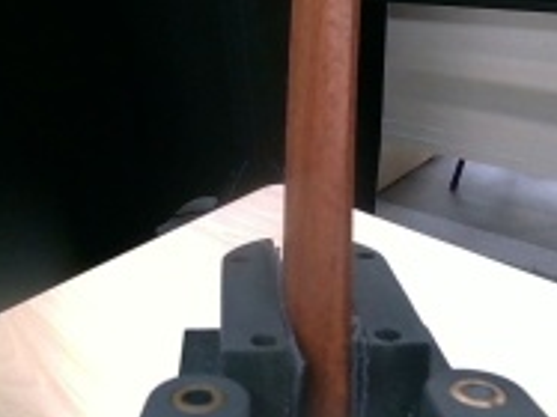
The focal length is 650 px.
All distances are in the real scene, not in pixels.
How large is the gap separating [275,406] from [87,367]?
434mm

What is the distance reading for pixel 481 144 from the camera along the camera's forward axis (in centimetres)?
161.8

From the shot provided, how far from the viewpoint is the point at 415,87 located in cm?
169.0

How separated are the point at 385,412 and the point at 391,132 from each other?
69.38 inches

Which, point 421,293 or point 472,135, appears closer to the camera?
point 421,293

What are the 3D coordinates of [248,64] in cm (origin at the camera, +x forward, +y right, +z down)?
(117.5, -5.5, -25.6)

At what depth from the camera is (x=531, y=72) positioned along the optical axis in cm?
146.7

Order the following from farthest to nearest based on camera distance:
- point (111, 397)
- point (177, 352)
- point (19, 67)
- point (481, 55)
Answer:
point (481, 55)
point (19, 67)
point (177, 352)
point (111, 397)

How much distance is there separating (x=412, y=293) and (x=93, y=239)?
2.273ft

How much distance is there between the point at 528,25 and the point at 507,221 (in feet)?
2.065

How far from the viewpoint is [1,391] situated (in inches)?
17.94

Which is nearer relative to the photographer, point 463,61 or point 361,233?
point 361,233

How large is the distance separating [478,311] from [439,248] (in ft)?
0.302

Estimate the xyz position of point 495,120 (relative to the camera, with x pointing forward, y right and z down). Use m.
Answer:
(1.567, 0.507, -0.203)

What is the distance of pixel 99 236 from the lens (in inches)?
42.53

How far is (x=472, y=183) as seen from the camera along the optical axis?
2124mm

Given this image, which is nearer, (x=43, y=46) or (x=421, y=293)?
(x=421, y=293)

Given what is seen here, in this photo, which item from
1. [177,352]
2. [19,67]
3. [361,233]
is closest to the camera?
[177,352]

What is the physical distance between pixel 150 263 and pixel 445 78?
1.204 m

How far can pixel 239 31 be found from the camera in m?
1.156

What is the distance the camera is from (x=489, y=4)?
1095 millimetres

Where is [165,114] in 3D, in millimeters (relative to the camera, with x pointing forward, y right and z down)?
(1142, -200, -163)

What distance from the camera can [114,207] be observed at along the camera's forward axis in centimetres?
109.1
